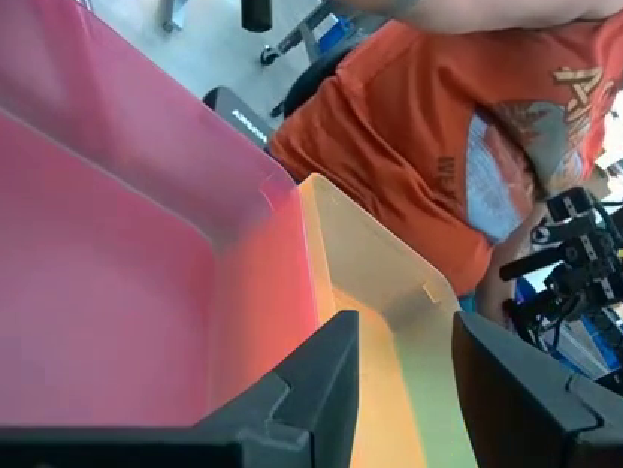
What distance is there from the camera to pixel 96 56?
24.3 cm

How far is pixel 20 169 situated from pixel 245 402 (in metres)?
0.218

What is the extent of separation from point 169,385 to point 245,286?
0.218 feet

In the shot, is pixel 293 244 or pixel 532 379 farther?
pixel 293 244

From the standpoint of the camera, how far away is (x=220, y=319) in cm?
27.2

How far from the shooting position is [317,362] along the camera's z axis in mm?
76

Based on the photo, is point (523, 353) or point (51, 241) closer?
point (523, 353)

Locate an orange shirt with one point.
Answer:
[477, 112]

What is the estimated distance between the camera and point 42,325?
0.198 m

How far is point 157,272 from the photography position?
10.40 inches

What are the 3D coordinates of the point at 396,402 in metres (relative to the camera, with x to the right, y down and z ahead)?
(0.068, 0.134, 0.375)

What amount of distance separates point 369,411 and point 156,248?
0.186 metres

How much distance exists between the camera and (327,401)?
0.069 m

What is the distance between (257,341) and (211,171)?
10.6cm

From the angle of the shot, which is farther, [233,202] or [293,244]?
[233,202]

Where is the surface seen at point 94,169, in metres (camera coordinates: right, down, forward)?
(-0.115, -0.034, 0.274)

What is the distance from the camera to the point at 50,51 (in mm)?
240

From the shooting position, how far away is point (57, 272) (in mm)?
218
